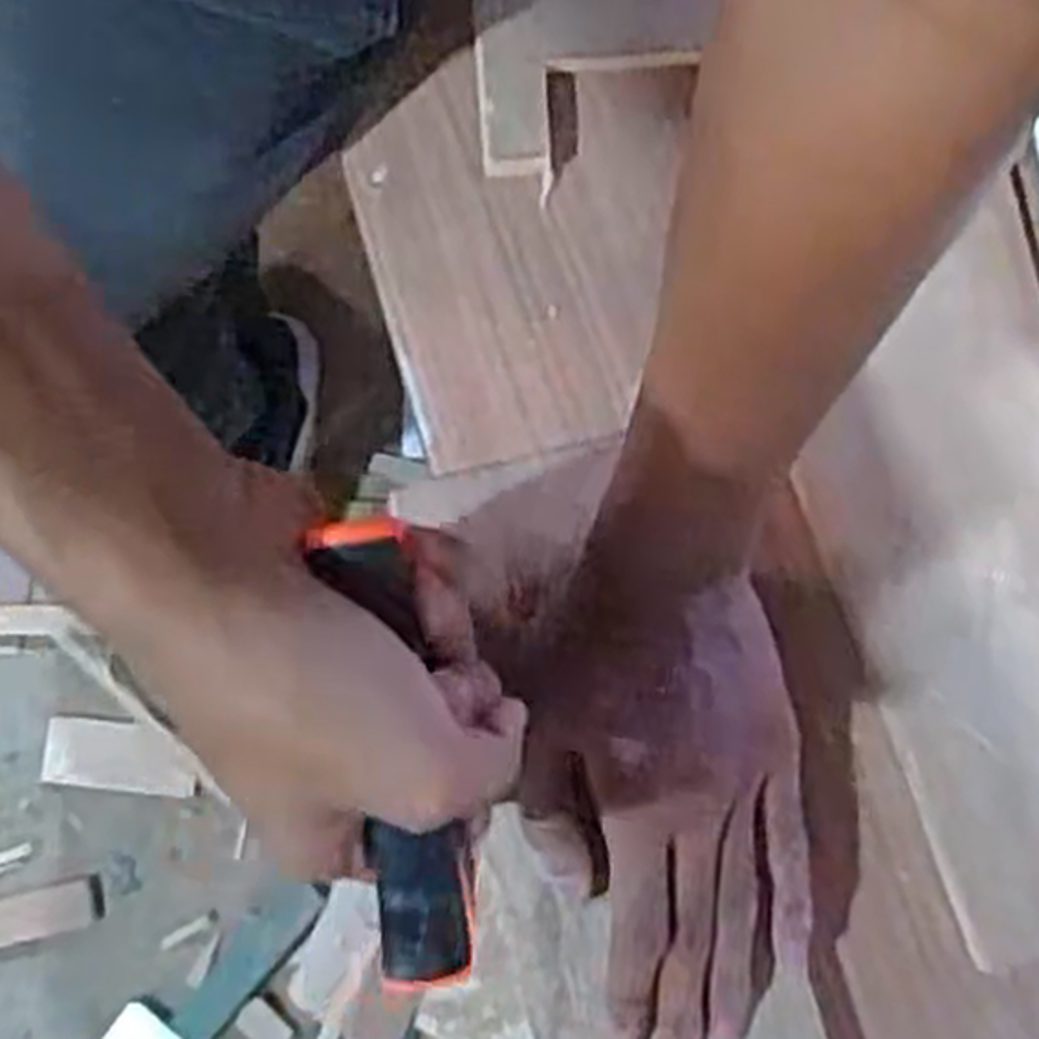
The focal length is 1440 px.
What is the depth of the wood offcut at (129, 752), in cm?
125.3
